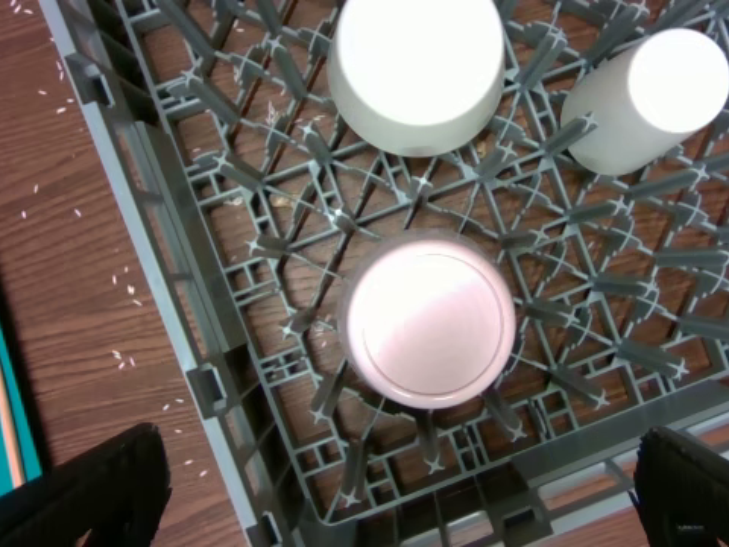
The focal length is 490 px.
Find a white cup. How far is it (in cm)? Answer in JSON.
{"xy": [415, 66], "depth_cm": 28.1}
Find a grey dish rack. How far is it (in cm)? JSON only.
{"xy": [696, 274], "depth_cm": 37.2}
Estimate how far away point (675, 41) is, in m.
0.258
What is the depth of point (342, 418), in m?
0.377
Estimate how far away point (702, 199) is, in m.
0.374
